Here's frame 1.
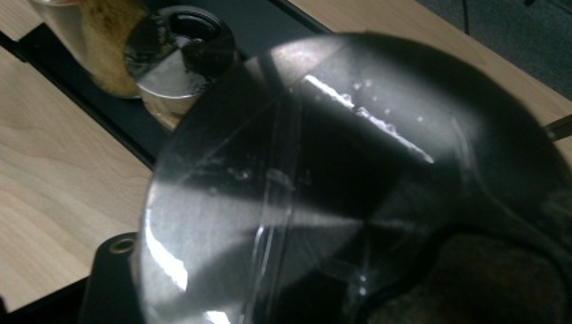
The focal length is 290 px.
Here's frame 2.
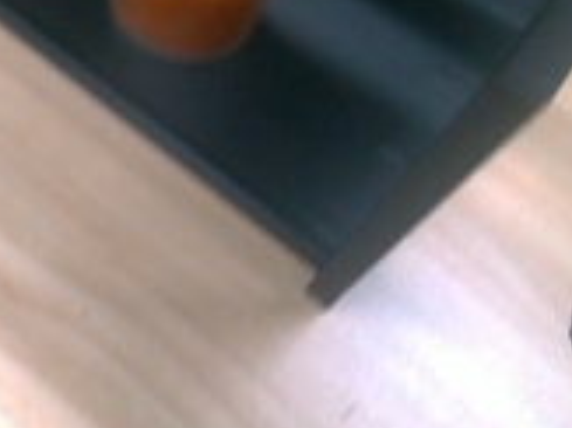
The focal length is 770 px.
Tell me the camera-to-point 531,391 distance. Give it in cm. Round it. Around 27 cm.
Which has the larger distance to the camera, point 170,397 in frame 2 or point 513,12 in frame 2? Looks like point 513,12 in frame 2.
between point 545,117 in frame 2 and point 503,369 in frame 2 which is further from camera Point 545,117 in frame 2 is deeper.
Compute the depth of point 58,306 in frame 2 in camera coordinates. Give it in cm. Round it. Maybe 24 cm.
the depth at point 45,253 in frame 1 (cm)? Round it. Point 45,253 in frame 1 sits about 23 cm away.
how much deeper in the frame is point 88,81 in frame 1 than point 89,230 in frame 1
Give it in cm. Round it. Point 88,81 in frame 1 is 4 cm farther back.
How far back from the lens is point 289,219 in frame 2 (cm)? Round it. 27 cm, roughly.
